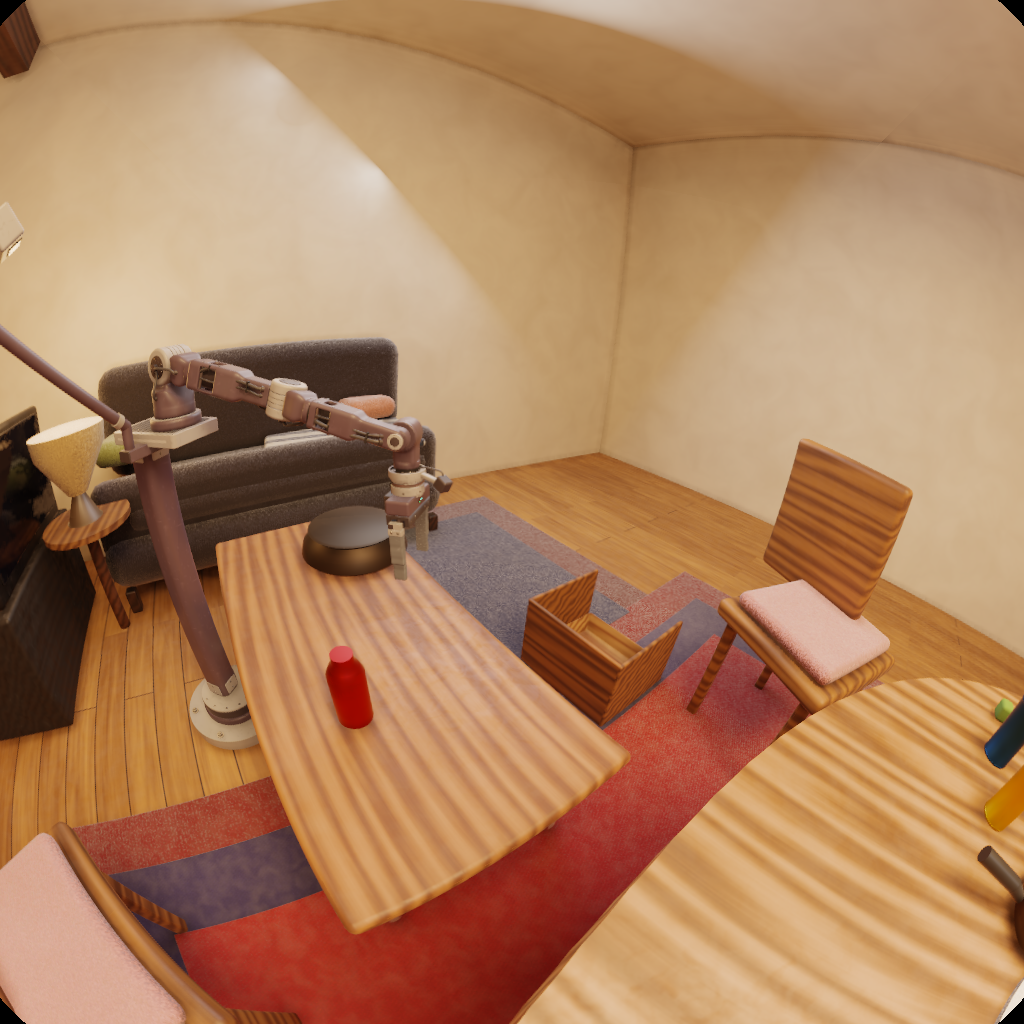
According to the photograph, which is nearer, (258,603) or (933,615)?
(258,603)

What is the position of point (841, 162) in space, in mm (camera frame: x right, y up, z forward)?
(2433, 2581, 1681)

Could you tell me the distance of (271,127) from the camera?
4.629 feet

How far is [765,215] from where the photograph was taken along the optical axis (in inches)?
92.38

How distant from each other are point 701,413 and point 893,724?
10.928 feet

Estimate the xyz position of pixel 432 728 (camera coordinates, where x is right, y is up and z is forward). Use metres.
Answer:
(-0.157, -0.428, 0.757)

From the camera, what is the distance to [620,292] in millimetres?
3637

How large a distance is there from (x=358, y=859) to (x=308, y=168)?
294.1 centimetres

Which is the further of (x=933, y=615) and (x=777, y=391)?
(x=777, y=391)

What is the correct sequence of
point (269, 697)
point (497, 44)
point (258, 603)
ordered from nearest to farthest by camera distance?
1. point (269, 697)
2. point (258, 603)
3. point (497, 44)

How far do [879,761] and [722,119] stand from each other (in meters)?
3.969

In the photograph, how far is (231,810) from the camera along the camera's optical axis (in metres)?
0.796

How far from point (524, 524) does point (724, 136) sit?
12.134ft

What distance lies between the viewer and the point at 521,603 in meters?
1.870

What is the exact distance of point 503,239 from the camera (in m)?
2.684

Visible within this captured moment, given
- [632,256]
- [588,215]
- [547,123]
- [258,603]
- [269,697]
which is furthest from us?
[632,256]

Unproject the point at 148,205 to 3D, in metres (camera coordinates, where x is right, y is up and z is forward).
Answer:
(-1.901, 1.603, 1.213)

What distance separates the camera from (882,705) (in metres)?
0.426

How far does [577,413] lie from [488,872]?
3664 millimetres

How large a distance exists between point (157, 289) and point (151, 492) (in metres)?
1.668

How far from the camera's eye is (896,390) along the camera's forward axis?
1998mm

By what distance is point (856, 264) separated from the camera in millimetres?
1948

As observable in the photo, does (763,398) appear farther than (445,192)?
Yes
